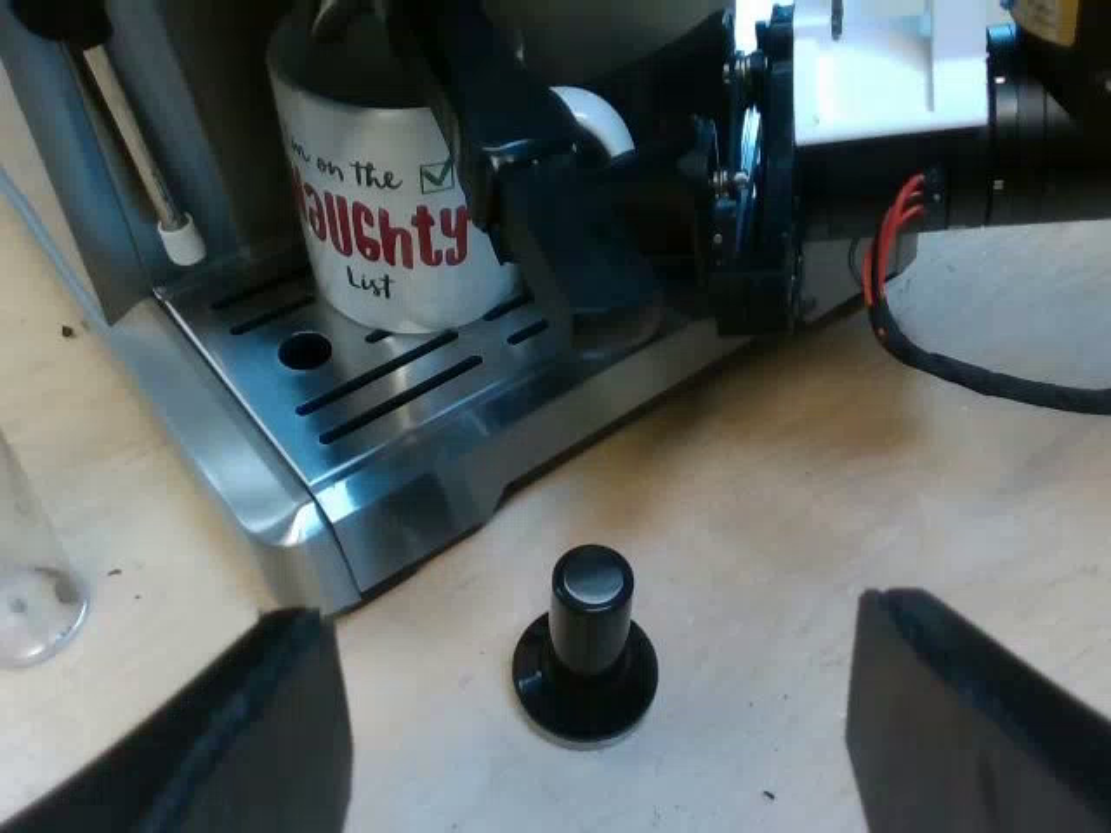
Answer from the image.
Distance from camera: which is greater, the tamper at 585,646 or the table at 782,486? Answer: The table, by depth.
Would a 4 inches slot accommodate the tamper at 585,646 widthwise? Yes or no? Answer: Yes.
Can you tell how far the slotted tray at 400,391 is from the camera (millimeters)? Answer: Close to 366 millimeters.
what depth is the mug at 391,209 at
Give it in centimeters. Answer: The depth is 33.6 centimeters.
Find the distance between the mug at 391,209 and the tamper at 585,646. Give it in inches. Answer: They're about 5.9 inches apart.
